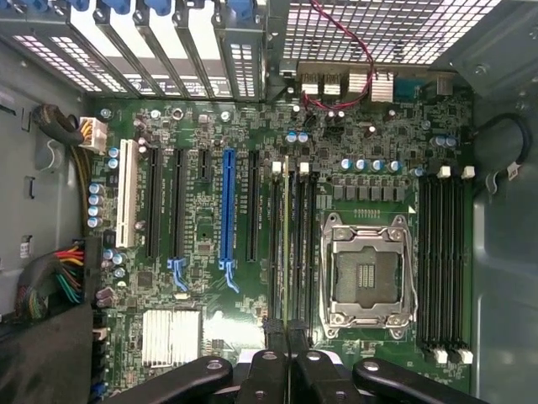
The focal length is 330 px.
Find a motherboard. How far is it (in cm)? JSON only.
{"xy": [244, 215], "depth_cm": 28.1}
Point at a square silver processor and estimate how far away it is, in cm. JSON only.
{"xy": [366, 282], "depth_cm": 27.8}
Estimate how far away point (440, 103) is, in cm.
28.8
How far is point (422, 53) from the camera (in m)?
0.233
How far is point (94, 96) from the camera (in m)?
0.279
